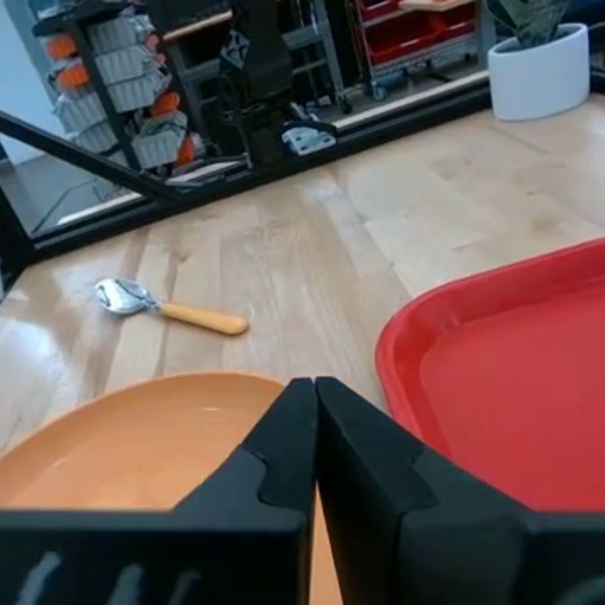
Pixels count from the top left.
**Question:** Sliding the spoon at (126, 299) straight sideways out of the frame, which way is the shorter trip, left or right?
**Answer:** left

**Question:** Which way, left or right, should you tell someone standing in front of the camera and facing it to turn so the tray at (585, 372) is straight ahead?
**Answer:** left

